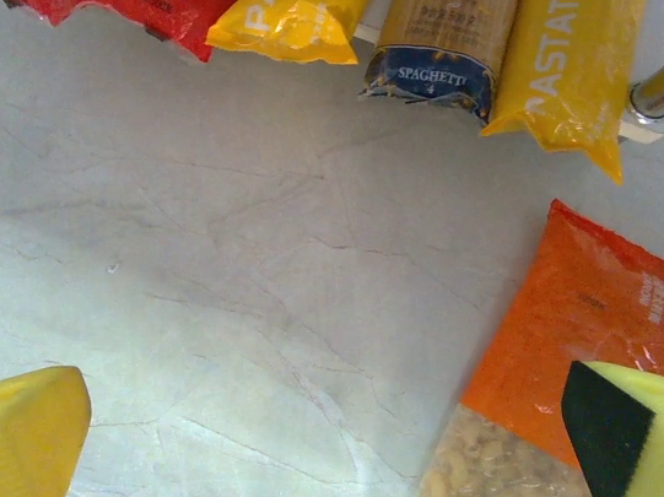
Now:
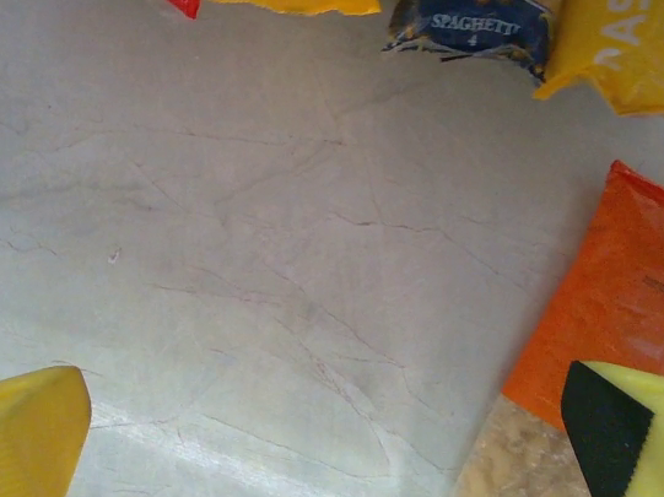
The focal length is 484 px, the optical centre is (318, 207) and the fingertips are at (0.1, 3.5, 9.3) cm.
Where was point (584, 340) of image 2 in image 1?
[531, 350]
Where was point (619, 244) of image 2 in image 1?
[559, 268]
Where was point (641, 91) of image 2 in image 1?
[562, 132]
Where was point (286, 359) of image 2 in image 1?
[264, 367]
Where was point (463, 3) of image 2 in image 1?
[423, 59]
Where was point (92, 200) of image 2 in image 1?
[99, 216]
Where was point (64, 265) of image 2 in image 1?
[67, 273]
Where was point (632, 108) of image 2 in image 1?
[557, 146]
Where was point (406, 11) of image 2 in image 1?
[378, 64]
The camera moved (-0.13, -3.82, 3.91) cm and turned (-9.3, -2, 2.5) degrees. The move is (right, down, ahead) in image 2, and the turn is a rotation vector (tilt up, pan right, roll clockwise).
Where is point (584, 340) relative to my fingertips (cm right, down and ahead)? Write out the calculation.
Match in image 1: (531, 350)
Lens distortion: small
With the camera's turn undone = (531, 350) rotated by (9.3, 2, -2.5) degrees = (548, 260)
Parallax in y = 260 − 340 = -80 px
Pixels from centre = 260 − 207 = 53 px
Depth = (focal length × move down − pixels from centre × move ahead) / parallax = (484 × (-3.82) − 53 × 3.91) / (-80) = (-1848.88 − 207.23) / (-80) = -2056.11 / (-80) = 25.7 cm
Right of the camera ≈ 14.3 cm
Down from the camera ≈ 7.2 cm
From the fingertips = (right, down, depth) − fingertips = (14.3, 7.2, 25.7) − (0.1, 3.5, 9.3) = (14.2, 3.7, 16.4) cm
If I closed now, would that point be between the fingertips? no
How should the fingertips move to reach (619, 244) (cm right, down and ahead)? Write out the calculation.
Match in image 1: (559, 268)
Lens distortion: small
With the camera's turn undone = (559, 268) rotated by (9.3, 2, -2.5) degrees = (580, 178)
Parallax in y = 178 − 244 = -66 px
Pixels from centre = 178 − 207 = -29 px
Depth = (focal length × move down − pixels from centre × move ahead) / parallax = (484 × (-3.82) − (-29) × 3.91) / (-66) = (-1848.88 − (-113.39)) / (-66) = -1735.49 / (-66) = 26.3 cm
Right of the camera ≈ 16.5 cm
Down from the camera ≈ 2.0 cm
From the fingertips = (right, down, depth) − fingertips = (16.5, 2.0, 26.3) − (0.1, 3.5, 9.3) = (16.4, -1.5, 17.0) cm
If I closed now, would that point be between the fingertips? no
